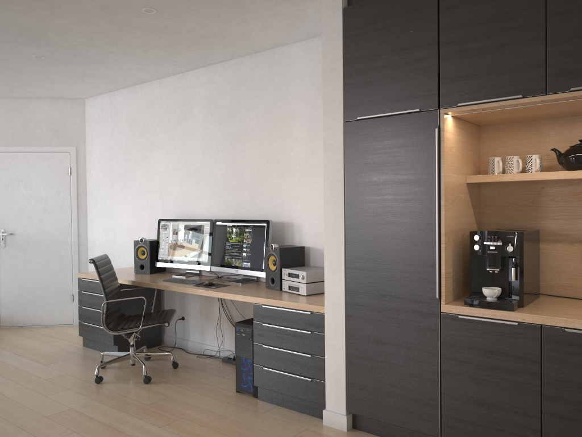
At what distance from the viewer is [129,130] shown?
5458mm

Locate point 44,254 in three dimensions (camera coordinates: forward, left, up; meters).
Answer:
(5.98, 2.93, -0.43)

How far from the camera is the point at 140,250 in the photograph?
4938 millimetres

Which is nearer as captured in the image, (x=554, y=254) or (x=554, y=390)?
(x=554, y=390)

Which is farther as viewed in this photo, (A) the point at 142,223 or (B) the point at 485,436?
(A) the point at 142,223

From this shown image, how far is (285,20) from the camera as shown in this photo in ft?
11.6

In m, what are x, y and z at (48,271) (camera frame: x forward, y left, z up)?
(5.99, 2.89, -0.62)

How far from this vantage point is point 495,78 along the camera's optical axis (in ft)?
8.27

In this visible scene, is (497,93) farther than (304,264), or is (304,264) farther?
(304,264)

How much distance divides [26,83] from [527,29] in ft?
15.9

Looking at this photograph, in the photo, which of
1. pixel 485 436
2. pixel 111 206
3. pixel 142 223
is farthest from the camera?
pixel 111 206

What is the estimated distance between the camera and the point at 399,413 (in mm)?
2891

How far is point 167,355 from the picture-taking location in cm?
474

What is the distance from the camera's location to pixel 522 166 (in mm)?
3004

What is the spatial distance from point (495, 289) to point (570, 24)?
1.31 metres

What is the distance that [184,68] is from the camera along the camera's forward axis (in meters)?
4.75

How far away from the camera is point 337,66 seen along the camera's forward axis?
309 cm

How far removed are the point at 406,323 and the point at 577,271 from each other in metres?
1.01

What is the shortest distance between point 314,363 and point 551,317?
147 centimetres

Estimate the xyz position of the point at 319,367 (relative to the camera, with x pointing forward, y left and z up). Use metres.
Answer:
(3.23, -0.18, -0.95)

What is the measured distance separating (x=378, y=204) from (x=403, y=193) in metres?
0.17

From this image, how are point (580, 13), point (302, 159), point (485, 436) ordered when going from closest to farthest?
point (580, 13) → point (485, 436) → point (302, 159)

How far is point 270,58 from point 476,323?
8.89 feet
